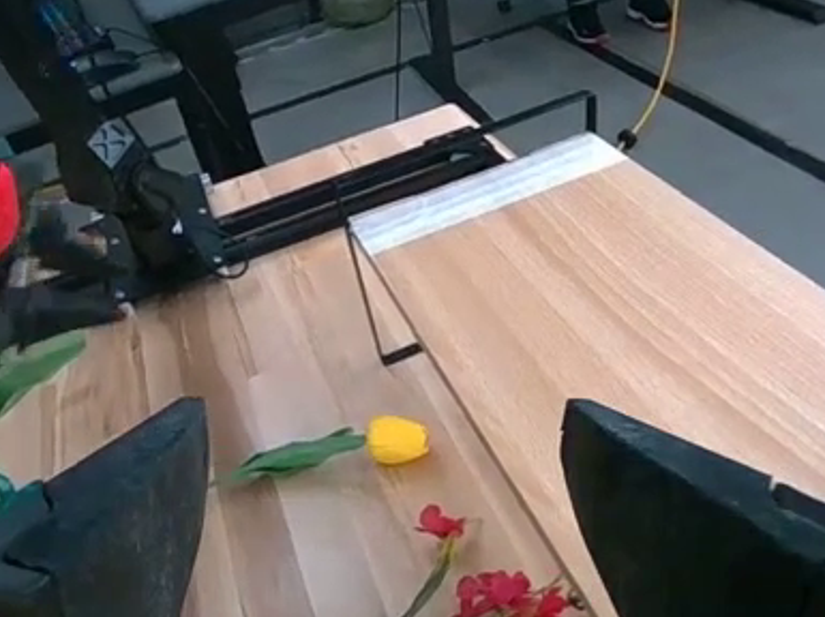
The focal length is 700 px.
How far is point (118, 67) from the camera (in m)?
1.142
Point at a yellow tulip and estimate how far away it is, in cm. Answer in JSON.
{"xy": [395, 440], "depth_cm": 49.9}
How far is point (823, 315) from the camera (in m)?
0.345
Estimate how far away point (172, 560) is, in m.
0.087
